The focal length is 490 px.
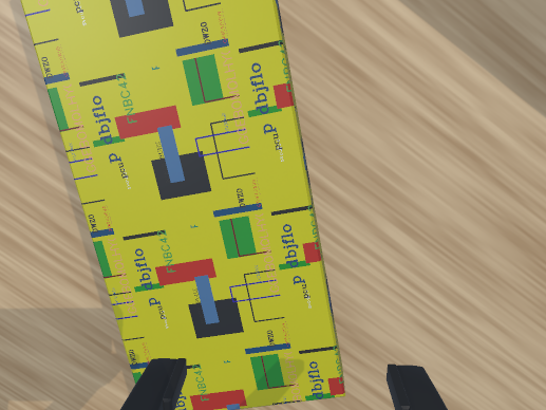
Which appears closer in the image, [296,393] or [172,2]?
[172,2]

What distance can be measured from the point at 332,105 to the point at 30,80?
0.367 feet

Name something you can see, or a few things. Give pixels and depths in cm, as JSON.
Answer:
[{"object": "box", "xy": [190, 171], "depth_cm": 16.3}]

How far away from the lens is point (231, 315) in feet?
0.572

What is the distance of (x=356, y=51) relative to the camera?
171 mm

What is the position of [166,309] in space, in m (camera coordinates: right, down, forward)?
(-0.039, 0.038, 0.176)

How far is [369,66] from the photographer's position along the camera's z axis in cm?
17.2

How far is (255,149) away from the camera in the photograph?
0.159m

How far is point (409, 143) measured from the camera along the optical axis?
177mm

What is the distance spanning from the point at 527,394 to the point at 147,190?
0.172 m

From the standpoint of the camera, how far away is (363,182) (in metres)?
0.182

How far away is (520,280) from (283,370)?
0.097m

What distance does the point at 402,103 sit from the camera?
17.4cm

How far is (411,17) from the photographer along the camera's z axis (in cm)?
16.7

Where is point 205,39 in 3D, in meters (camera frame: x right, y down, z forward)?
(-0.021, -0.051, 0.152)

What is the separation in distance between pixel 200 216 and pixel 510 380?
0.469 ft
